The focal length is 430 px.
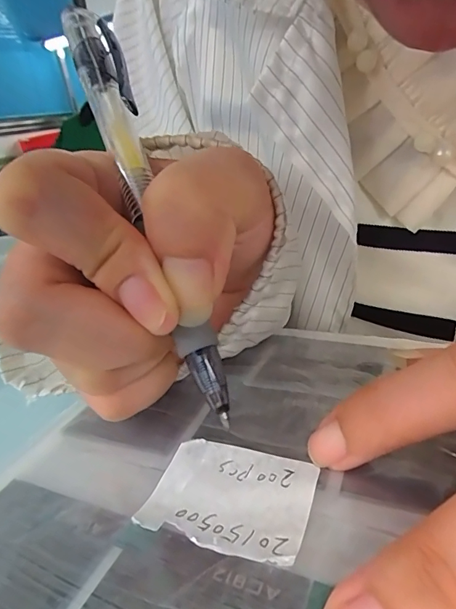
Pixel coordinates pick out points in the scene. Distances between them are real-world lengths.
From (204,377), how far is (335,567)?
0.051 meters

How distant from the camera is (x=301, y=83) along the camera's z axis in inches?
6.20

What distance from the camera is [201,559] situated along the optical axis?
0.093 m

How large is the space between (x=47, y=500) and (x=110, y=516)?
2.0 centimetres

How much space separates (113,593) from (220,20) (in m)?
0.213

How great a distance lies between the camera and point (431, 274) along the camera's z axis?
189 millimetres

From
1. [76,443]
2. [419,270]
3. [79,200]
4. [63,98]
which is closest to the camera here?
[79,200]

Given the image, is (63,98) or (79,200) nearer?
(79,200)

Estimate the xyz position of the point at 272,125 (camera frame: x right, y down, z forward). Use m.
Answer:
(0.017, -0.068, 0.164)

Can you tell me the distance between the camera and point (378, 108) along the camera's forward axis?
0.556 ft

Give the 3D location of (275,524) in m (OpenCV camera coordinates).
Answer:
(0.011, 0.051, 0.099)

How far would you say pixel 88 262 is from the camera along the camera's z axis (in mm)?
102

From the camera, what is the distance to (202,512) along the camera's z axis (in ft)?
0.346

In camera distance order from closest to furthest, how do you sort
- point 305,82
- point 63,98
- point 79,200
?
point 79,200 < point 305,82 < point 63,98

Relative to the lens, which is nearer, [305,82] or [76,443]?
[76,443]

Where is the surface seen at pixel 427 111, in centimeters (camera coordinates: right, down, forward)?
(7.6, -7.3, 16.1)

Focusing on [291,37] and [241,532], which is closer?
[241,532]

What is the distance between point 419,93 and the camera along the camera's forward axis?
0.161 metres

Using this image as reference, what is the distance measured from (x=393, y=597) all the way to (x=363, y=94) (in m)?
0.168

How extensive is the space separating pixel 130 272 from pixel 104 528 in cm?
6.3

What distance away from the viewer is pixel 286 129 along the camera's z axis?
0.163 metres

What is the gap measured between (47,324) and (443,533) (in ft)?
0.292

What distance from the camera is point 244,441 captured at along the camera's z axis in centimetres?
12.4
